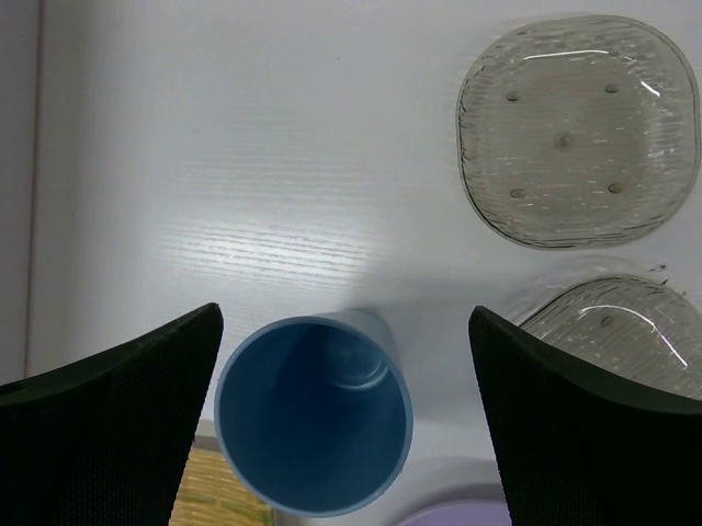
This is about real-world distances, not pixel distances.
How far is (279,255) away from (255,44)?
0.512 ft

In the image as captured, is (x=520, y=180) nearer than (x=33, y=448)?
No

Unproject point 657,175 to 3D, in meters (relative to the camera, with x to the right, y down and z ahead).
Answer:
(0.193, -0.055, 0.277)

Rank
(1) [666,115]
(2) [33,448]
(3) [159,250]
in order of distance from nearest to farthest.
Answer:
(2) [33,448] < (1) [666,115] < (3) [159,250]

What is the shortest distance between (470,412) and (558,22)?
0.270 meters

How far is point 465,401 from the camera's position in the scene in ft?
0.973

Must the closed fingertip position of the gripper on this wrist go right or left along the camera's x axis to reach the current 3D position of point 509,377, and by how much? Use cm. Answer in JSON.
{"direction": "right", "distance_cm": 4.4}

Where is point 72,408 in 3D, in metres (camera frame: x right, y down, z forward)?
(-0.050, 0.026, 0.073)

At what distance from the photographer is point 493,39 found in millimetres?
290

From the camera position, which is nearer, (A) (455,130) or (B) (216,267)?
(A) (455,130)

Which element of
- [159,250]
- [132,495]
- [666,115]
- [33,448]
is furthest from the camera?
[159,250]

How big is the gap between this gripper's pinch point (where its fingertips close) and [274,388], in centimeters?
10.9

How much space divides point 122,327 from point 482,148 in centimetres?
29.9

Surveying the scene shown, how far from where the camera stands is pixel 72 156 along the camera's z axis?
333mm

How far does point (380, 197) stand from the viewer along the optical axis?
30.3 centimetres

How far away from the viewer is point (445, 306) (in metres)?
0.298

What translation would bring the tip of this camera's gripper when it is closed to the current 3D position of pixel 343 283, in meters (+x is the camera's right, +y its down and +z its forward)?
(-0.006, -0.002, 0.158)

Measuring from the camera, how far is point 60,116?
0.334m

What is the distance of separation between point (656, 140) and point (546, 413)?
0.268 meters

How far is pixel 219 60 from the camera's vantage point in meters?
0.317

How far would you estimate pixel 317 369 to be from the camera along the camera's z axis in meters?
0.302

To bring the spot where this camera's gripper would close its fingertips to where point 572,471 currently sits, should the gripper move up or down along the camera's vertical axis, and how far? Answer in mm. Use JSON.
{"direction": "down", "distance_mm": 19}

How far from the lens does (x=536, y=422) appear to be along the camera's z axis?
0.301 feet

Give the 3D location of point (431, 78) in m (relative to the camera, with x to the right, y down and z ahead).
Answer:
(0.049, -0.126, 0.296)

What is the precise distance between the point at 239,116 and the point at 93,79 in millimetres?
124

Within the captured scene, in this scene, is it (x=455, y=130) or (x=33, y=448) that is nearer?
(x=33, y=448)

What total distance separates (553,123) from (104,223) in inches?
13.24
